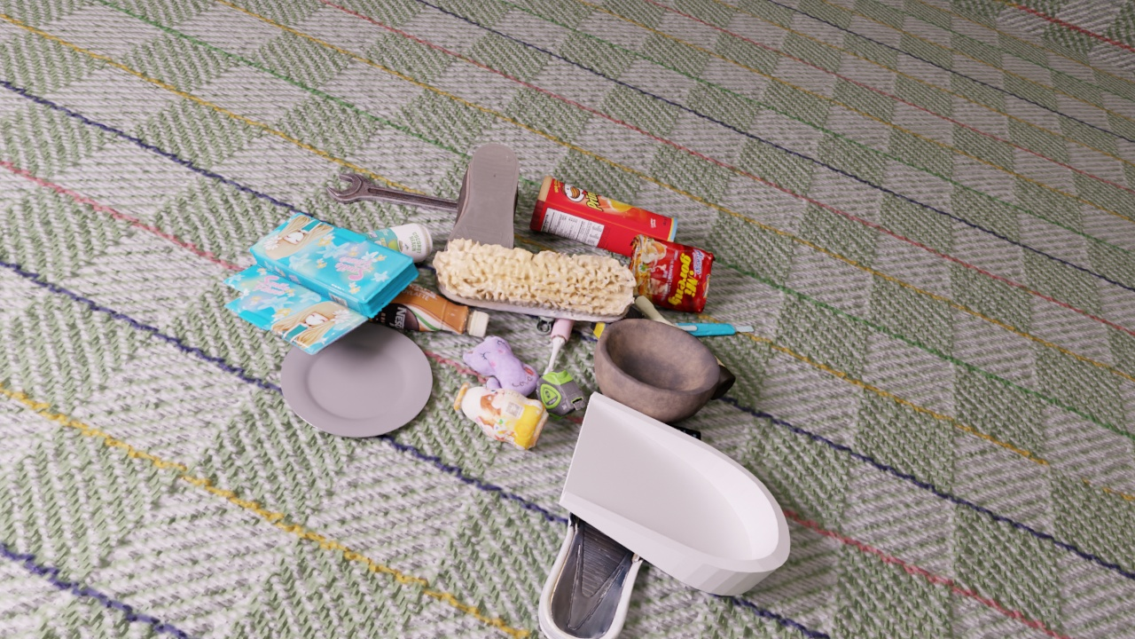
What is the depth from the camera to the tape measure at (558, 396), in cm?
101.4
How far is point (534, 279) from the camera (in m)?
1.056
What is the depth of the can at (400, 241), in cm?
113.0
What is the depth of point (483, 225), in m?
1.125
